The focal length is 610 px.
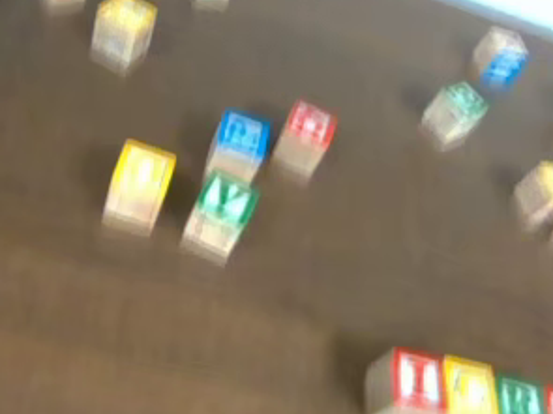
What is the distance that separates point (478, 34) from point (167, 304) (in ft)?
1.484

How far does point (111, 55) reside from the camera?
0.420 m

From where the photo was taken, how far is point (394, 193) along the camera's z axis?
0.443 meters

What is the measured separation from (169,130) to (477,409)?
24.6 cm

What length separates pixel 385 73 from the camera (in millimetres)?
527

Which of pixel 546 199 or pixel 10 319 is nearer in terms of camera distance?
pixel 10 319

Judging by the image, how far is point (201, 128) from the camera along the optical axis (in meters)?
0.412

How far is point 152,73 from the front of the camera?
0.426 meters

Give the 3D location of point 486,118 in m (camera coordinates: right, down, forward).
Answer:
(0.178, -0.075, 0.540)

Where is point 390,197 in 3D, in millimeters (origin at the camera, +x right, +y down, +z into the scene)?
(79, -7, 439)

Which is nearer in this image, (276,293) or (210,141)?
(276,293)

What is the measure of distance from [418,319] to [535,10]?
441 mm

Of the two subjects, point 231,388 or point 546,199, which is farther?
point 546,199

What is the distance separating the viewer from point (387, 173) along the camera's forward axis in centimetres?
45.2

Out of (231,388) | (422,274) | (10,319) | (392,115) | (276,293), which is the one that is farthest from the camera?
(392,115)

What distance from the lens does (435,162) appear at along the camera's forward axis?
1.574ft

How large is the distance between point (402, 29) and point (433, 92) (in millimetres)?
84

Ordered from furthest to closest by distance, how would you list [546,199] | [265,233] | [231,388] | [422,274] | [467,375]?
[546,199], [422,274], [265,233], [467,375], [231,388]

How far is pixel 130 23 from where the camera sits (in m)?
0.401

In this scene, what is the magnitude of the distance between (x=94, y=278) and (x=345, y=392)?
149mm

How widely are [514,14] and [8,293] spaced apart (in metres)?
0.597

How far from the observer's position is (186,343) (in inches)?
12.40

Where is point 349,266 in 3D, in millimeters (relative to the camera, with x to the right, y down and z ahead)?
(45, 38, 386)
